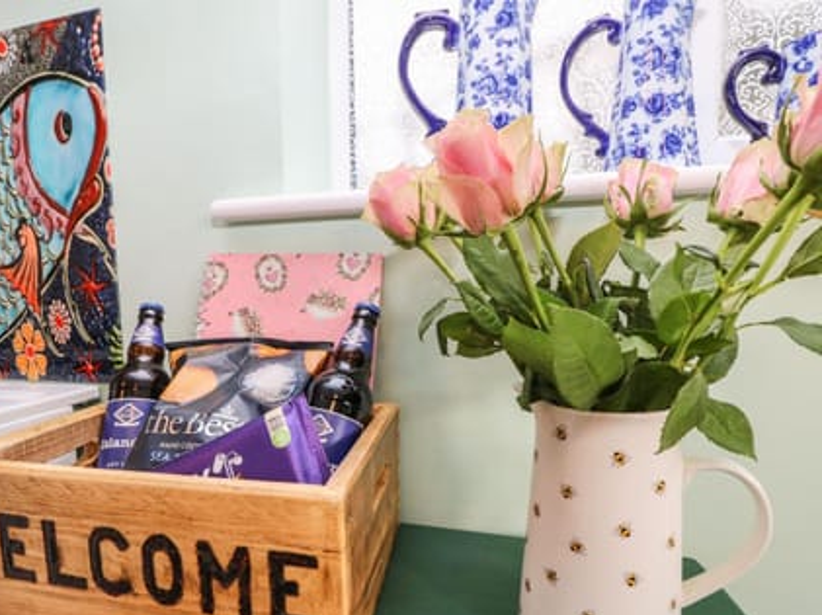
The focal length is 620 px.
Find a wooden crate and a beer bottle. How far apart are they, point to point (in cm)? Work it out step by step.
Wooden crate: at (170, 553), depth ≈ 43.7 cm
Beer bottle: at (133, 389), depth ≈ 63.2 cm
Gap in the image plane ≈ 14.1 cm
Depth gap = 63.2 − 43.7 = 19.5 cm
Total distance = √(gap in the image plane² + depth gap²) = √(14.1² + 19.5²) = 24.1 cm
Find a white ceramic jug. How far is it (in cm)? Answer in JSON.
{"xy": [616, 547], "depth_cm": 41.5}
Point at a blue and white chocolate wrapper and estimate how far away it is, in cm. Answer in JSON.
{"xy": [262, 450], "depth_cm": 46.1}
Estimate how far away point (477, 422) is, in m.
0.67
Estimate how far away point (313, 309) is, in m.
0.70
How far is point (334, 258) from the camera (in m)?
0.70
